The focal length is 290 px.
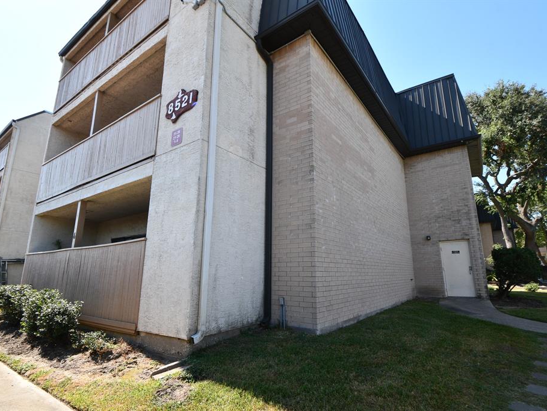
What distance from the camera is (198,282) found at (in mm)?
4580

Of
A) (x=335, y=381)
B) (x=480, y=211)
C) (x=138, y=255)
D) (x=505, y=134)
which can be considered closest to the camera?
(x=335, y=381)

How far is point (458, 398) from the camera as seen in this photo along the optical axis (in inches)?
118

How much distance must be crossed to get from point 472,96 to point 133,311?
24998mm

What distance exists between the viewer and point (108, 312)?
19.1 feet

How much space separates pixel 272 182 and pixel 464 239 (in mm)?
9029

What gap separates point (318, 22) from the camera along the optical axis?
20.5 feet

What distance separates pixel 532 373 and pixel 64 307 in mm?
7525

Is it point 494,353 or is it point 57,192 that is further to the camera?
point 57,192

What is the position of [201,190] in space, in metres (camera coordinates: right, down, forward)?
(-1.17, -0.25, 4.85)

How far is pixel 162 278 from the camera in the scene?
491cm

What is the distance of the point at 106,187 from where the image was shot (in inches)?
277

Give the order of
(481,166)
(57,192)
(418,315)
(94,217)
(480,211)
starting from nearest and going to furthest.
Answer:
(418,315) → (57,192) → (94,217) → (481,166) → (480,211)

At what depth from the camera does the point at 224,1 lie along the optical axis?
6.08 m

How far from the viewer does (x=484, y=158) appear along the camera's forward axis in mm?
19638

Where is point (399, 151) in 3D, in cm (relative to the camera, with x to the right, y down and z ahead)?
(549, -234, 1241)

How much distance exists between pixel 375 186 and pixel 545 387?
635cm

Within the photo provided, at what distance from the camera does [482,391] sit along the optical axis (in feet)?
10.5

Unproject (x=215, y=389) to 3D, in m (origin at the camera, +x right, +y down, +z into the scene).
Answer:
(-0.65, 2.06, 3.30)

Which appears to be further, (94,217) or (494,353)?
(94,217)

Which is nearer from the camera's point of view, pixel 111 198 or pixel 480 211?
pixel 111 198

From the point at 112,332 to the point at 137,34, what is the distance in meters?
7.27

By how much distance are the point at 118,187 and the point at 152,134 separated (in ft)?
4.97
